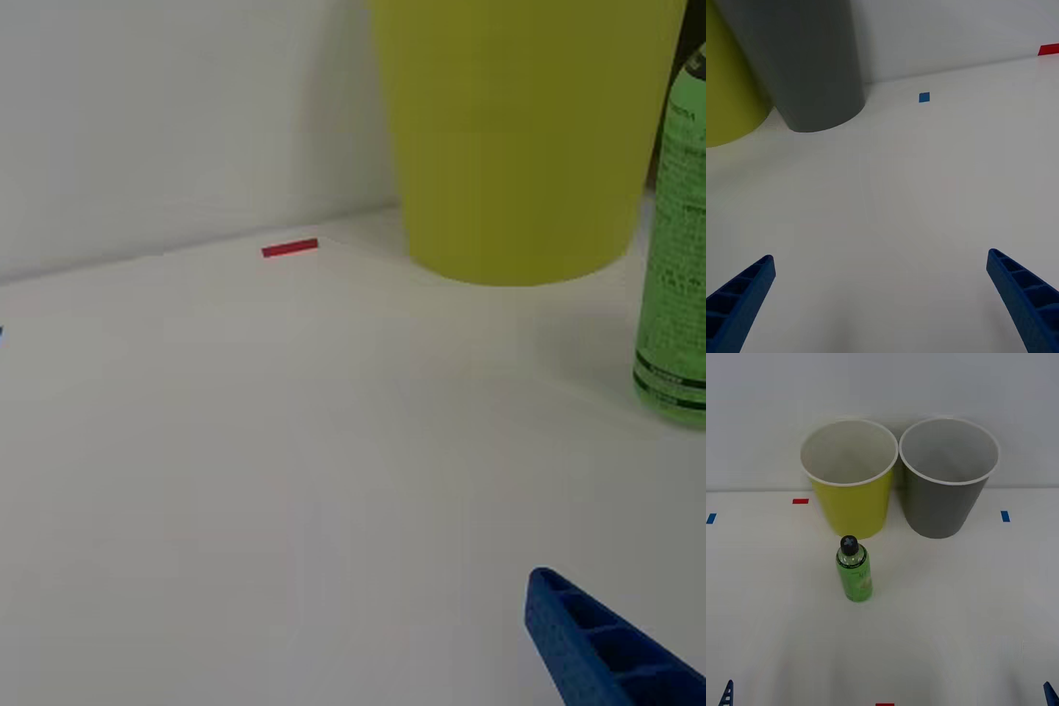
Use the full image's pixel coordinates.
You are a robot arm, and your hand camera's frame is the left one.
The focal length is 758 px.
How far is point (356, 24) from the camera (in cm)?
56.2
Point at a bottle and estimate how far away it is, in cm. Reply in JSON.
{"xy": [681, 245], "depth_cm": 32.1}
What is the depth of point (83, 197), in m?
0.616
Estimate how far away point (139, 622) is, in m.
0.313
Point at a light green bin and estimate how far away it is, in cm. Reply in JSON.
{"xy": [526, 72], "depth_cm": 41.3}
